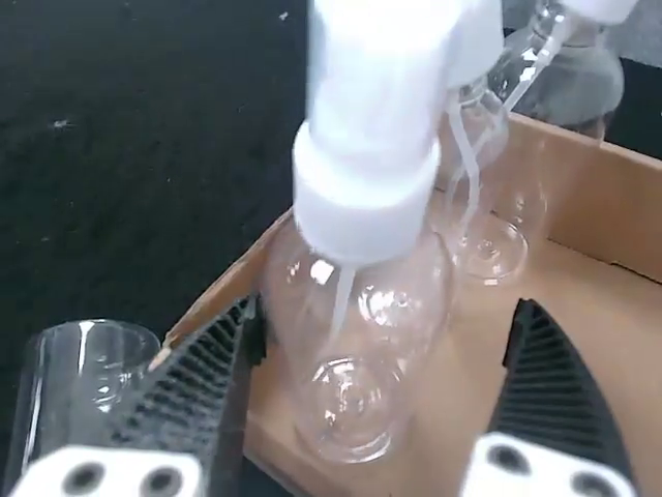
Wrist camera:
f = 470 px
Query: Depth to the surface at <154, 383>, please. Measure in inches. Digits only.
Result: 4
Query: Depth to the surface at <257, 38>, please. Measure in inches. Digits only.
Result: 13
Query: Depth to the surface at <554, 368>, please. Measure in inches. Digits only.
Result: 4
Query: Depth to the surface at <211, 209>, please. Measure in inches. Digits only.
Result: 9
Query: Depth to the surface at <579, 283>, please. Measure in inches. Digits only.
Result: 8
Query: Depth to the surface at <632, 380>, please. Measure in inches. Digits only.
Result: 7
